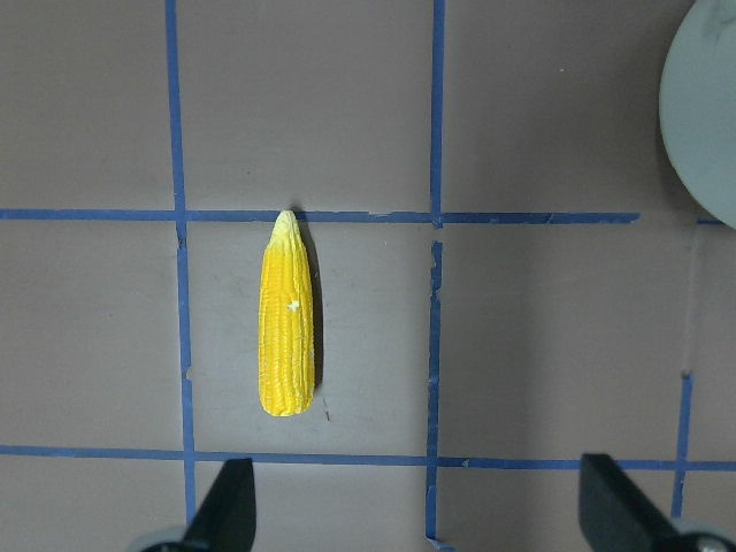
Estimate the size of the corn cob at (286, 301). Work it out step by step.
Real size ≈ 18.7 cm
Edges: (286, 211), (286, 415)
Size in the image = 415 - 211 = 204 px
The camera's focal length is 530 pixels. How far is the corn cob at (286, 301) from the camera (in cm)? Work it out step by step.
Distance from the camera = focal length × real size / size in the image = 530 × 18.7 / 204 = 48.6 cm
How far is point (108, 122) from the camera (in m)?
0.49
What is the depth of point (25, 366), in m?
0.52
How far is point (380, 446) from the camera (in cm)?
52.4
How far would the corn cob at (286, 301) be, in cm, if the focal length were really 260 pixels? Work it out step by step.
Distance from the camera = focal length × real size / size in the image = 260 × 18.7 / 204 = 23.8 cm
